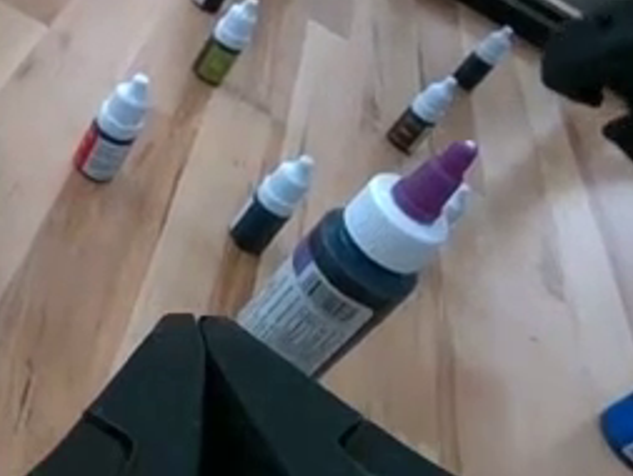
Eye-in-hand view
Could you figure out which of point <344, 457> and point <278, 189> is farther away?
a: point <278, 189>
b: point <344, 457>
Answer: a
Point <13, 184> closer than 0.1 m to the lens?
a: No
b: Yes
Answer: a
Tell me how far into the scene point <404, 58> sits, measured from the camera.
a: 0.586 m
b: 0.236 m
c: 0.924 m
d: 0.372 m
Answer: a
